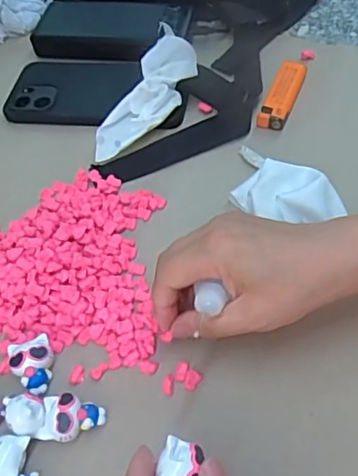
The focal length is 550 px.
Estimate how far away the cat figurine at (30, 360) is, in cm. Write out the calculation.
Edge pixels: (40, 333), (40, 395)
True size ≈ 3.8 cm
Size in the image = 395 - 333 = 62 px
Distance = focal length * true size / size in the image = 550 * 3.8 / 62 = 33.7 cm
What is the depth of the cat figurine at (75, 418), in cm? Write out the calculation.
Edge pixels: (41, 417), (106, 417)
True size ≈ 3.7 cm
Size in the image = 106 - 41 = 65 px
Distance = focal length * true size / size in the image = 550 * 3.7 / 65 = 31.3 cm
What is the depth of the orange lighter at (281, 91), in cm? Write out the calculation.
Edge pixels: (299, 61), (266, 129)
True size ≈ 6.7 cm
Size in the image = sqrt((299 - 266)^2 + (129 - 61)^2) = 76 px
Distance = focal length * true size / size in the image = 550 * 6.7 / 76 = 48.5 cm
